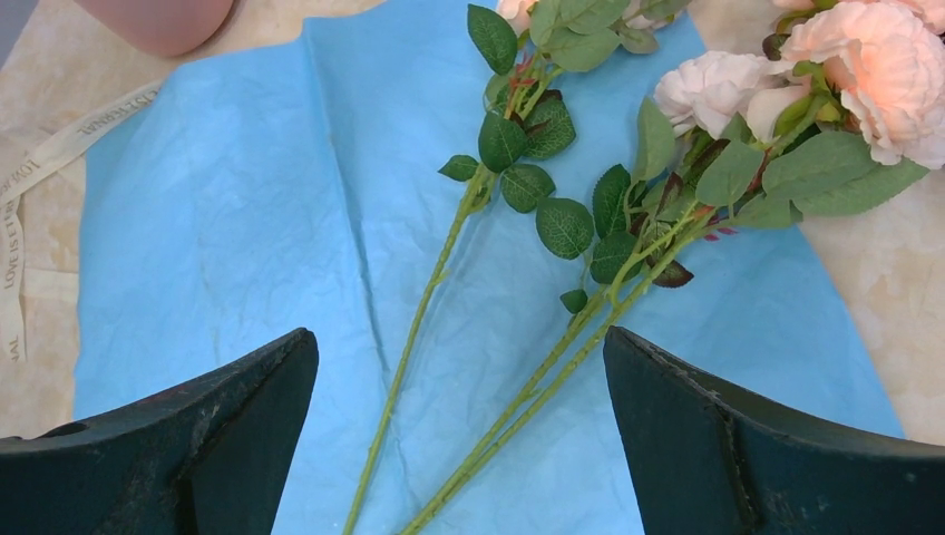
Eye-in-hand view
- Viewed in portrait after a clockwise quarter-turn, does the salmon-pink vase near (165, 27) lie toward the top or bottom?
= top
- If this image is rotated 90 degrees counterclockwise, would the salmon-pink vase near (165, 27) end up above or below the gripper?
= below
